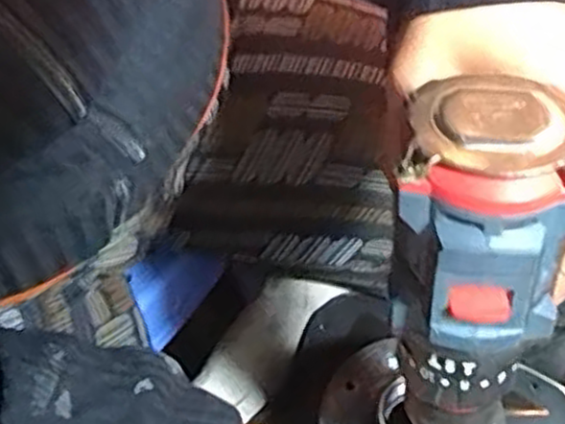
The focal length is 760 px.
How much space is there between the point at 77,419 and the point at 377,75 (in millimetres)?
257

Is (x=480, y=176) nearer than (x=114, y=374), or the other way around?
(x=480, y=176)

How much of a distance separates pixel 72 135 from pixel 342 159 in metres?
0.189

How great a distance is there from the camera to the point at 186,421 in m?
0.342

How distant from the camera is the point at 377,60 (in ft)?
1.528

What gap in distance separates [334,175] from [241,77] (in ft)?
0.264

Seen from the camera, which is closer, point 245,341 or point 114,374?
point 114,374

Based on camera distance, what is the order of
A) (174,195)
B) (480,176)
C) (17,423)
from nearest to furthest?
(480,176) → (17,423) → (174,195)

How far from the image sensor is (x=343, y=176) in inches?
18.04

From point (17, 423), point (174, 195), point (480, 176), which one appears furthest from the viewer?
point (174, 195)

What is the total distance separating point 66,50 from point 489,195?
0.429ft

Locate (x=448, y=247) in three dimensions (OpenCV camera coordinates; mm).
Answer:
(49, 10, 219)

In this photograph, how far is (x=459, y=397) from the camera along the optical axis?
0.898ft

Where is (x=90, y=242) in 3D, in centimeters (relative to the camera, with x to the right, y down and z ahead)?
(-9.1, 1.5, 38.0)

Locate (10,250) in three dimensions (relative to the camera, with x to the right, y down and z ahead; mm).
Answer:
(-120, 18, 355)

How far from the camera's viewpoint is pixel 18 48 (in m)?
0.219

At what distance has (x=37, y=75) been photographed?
0.749 ft

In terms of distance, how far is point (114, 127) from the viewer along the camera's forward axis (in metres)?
0.317

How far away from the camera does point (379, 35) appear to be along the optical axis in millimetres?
484

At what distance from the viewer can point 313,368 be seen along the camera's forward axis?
49.2 cm

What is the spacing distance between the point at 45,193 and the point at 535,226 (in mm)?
197

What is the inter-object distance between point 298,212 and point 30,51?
10.37 inches

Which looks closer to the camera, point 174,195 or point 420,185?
point 420,185
